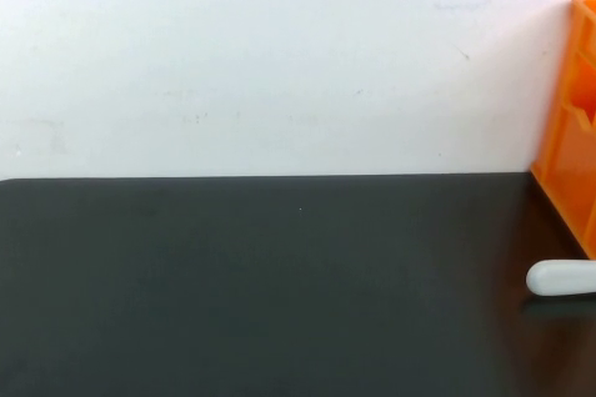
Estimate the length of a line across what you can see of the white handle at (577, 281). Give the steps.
Physical span ≈ 2.0 cm
Endpoints: (577, 260), (577, 294)
Span in the image = 294 - 260 = 34 px
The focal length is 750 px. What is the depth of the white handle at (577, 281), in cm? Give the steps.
Depth = focal length · physical span / span in the image = 750 · 2.0 / 34 = 44.1 cm
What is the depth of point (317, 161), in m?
0.57
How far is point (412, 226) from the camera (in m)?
0.51
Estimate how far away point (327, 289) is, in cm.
46.0
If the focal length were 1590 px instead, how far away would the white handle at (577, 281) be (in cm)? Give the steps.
Depth = focal length · physical span / span in the image = 1590 · 2.0 / 34 = 93.5 cm
